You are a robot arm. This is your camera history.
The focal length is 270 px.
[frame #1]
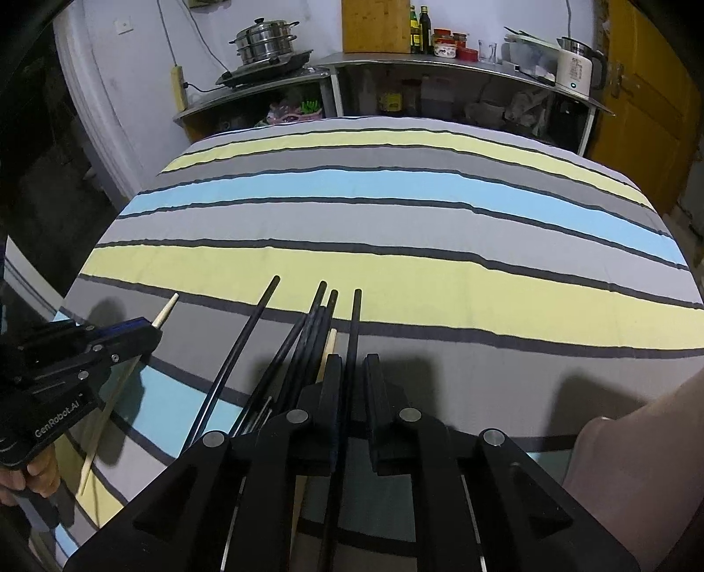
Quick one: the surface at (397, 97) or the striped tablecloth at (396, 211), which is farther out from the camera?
The surface at (397, 97).
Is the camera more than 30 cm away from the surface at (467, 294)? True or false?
False.
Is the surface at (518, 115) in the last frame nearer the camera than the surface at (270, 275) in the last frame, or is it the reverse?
The surface at (270, 275) in the last frame.
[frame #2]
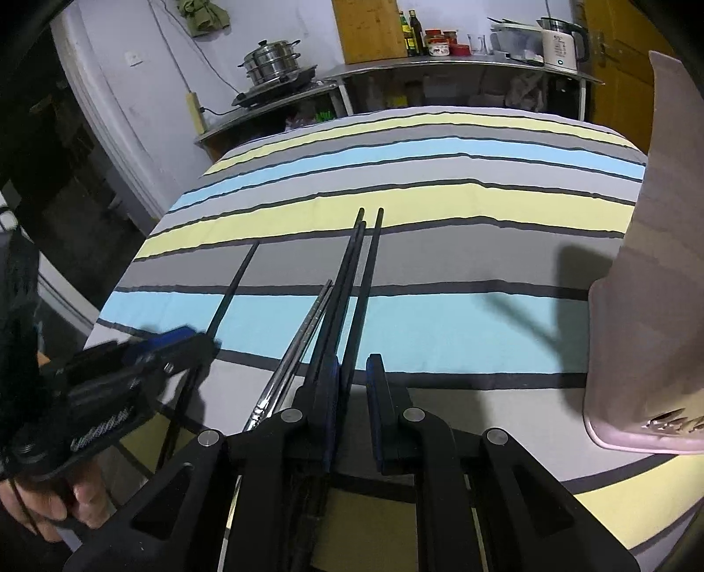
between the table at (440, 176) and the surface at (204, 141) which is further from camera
The surface at (204, 141).
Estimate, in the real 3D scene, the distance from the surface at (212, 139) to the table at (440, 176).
About 133.5 cm.
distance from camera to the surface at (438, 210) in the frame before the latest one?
About 18.2 cm.
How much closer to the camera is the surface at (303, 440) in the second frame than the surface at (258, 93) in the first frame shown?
82.9 cm.
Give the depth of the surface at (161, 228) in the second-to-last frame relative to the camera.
About 22.6 cm.
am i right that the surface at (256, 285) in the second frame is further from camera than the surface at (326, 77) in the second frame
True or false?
False.
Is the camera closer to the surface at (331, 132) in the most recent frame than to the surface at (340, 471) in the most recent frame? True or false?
False.
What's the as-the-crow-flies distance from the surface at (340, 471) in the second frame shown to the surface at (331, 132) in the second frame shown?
About 40.3 cm.
